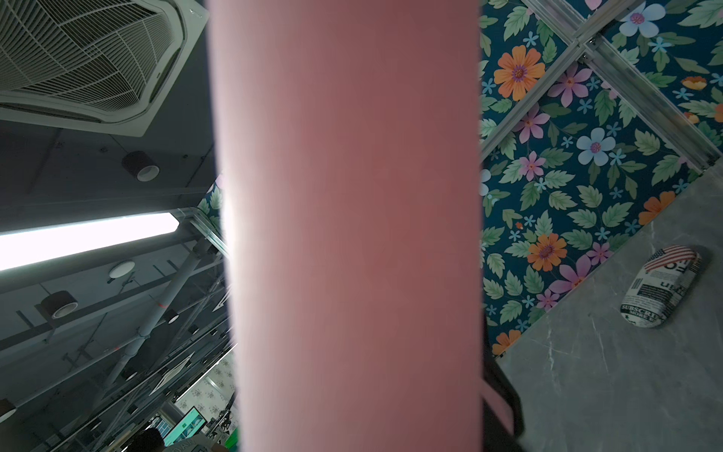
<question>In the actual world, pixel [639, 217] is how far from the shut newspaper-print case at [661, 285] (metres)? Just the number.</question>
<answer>0.300</answer>
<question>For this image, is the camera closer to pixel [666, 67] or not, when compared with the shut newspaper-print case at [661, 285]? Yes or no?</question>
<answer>No.</answer>
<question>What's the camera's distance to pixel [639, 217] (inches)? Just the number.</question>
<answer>25.7</answer>
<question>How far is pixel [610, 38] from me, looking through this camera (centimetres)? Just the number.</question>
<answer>56.9</answer>
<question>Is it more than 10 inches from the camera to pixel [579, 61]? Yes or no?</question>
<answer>Yes.</answer>
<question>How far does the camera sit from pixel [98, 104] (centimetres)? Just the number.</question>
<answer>151.9</answer>
